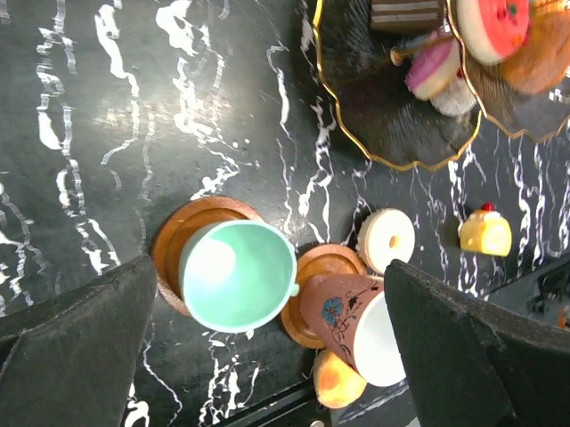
Give me the fingertip distance to the teal cup.
19.6 cm

I need to line up with the pink-and-white sweet at (435,67). How far sideways?
Right: 15.6 cm

Please find the distance between the donut at (492,20) and the gripper's fingertips.
23.7 cm

Ignoring left-right and up-down, how far ahead of the fingers along the approach axis is the pink-and-white sweet at (435,67)?
26.3 cm

